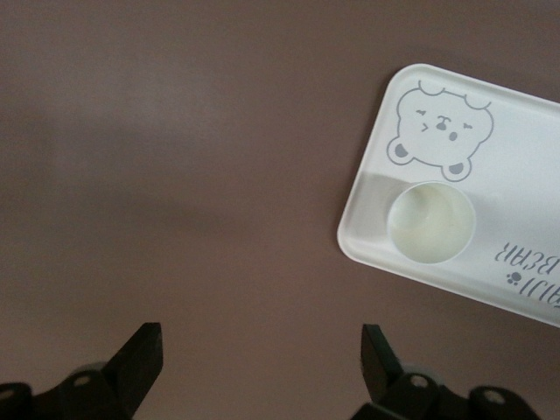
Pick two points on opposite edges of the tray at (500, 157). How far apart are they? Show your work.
Physical size ~ 22.3 cm
Opposite edges: (445, 289), (510, 89)
Size in pixels = sqrt((510 - 445)**2 + (289 - 89)**2) = 210 px
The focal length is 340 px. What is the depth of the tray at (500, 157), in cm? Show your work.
Distance = focal length * physical size / size in pixels = 340 * 22.3 / 210 = 36.1 cm
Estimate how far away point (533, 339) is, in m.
0.393
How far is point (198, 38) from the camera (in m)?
0.375
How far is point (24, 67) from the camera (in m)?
0.402
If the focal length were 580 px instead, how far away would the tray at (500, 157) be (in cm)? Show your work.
Distance = focal length * physical size / size in pixels = 580 * 22.3 / 210 = 61.6 cm
